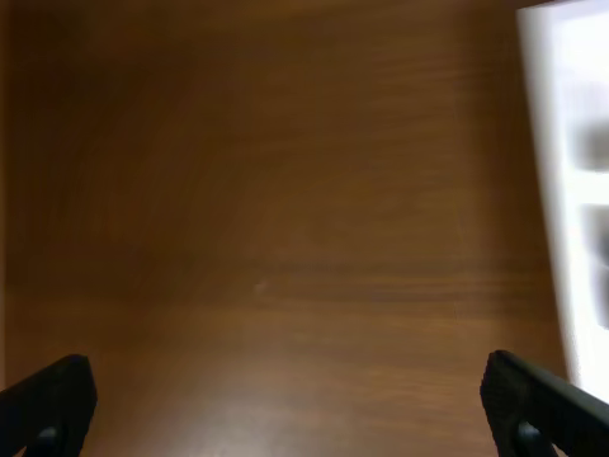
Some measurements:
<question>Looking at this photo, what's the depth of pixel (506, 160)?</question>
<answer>About 12.8 inches.</answer>
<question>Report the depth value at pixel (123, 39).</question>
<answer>Looks like 17.5 inches.</answer>
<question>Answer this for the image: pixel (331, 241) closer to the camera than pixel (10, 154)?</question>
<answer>yes</answer>
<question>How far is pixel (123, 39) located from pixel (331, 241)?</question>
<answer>They're about 12.6 inches apart.</answer>
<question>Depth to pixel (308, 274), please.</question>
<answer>Pixel (308, 274) sits about 14.7 inches away.</answer>
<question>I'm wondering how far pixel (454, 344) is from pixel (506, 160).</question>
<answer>Estimated: 6.0 inches.</answer>
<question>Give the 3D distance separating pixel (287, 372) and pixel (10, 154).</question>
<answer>approx 16.9 inches</answer>
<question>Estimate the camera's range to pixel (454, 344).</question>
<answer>About 13.2 inches from the camera.</answer>
